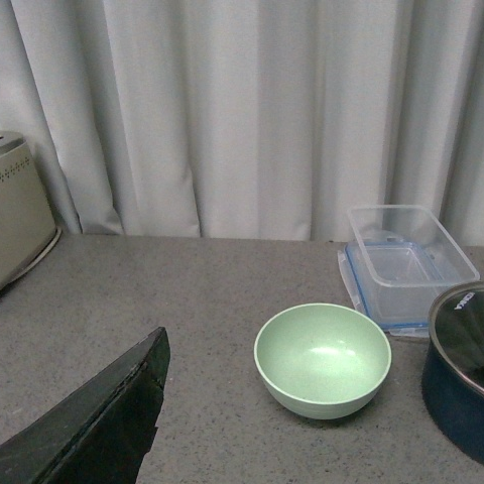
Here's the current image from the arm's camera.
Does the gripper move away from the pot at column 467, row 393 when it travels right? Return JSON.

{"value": false}

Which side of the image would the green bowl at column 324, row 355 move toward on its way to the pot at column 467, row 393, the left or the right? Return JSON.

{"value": "right"}

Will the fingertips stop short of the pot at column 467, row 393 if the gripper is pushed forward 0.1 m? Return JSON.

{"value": true}

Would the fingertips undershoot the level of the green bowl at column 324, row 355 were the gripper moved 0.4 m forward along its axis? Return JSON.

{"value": false}

